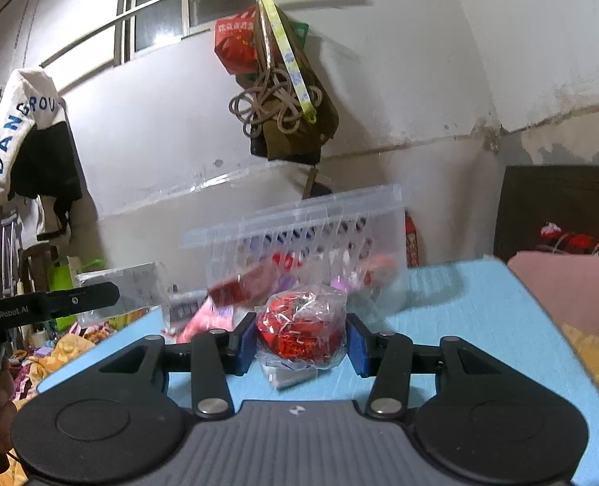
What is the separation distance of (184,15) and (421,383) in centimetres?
156.9

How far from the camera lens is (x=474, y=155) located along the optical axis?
1.028 m

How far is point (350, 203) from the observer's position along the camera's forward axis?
0.860ft

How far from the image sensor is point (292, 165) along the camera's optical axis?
3.481ft

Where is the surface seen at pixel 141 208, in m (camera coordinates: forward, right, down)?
(1.089, -0.652, -0.145)

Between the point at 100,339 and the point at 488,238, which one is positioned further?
the point at 488,238

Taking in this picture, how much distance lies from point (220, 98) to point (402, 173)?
760mm

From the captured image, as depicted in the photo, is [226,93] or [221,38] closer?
[221,38]

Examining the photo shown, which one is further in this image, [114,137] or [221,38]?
[114,137]

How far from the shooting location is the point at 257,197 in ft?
3.543

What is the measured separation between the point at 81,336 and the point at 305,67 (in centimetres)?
120.1

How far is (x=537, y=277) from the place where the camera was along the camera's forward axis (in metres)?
0.588

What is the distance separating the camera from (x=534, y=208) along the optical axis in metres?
0.809

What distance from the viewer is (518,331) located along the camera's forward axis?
19.4 centimetres

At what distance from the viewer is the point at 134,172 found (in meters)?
1.068

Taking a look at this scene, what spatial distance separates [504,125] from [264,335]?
4.404 feet

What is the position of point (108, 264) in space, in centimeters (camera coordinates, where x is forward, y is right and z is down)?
(112.9, -86.4, 9.3)
